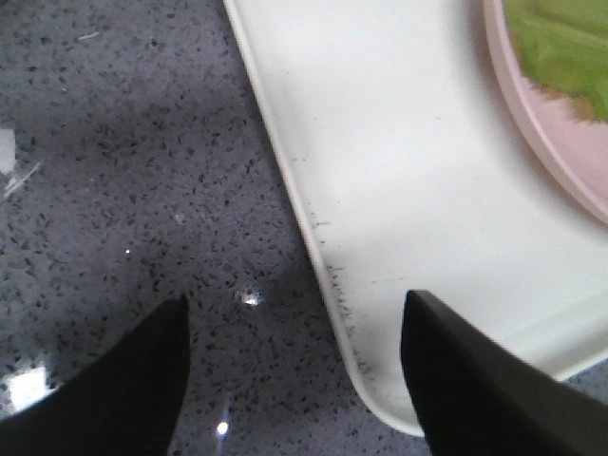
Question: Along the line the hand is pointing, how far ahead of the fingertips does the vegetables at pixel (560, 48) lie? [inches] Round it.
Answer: Approximately 4 inches.

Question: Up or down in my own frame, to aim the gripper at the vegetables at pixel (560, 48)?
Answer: Up.

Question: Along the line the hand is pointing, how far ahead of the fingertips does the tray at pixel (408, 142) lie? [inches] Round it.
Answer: Approximately 3 inches.

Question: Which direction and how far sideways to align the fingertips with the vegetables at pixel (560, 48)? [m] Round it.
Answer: 0.11 metres right.

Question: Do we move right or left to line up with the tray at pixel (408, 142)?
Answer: Right.

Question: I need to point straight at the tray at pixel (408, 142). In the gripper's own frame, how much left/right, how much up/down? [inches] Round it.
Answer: 2 inches right and 1 inch up.

